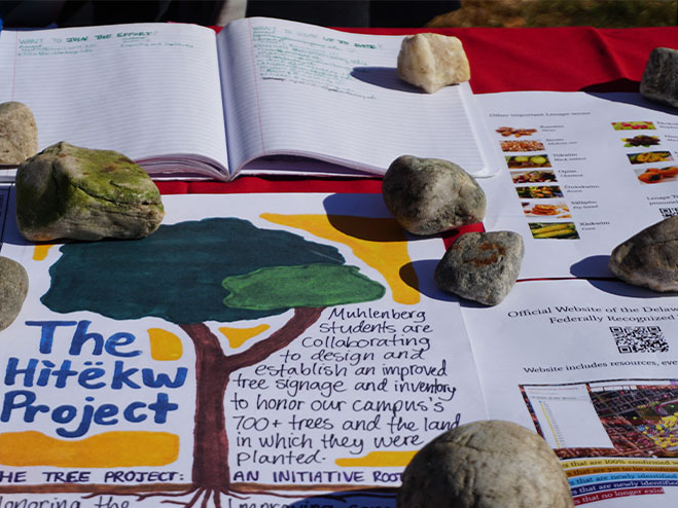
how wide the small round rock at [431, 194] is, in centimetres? Something like 7 cm.
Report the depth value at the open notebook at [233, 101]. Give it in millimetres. Close to 934 mm.
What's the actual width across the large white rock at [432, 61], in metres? 0.06 m wide.
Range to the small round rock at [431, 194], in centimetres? Somewhere near 85 cm.
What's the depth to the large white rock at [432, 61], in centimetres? I'd estimate 97 cm.
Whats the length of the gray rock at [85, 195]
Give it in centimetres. around 10 cm
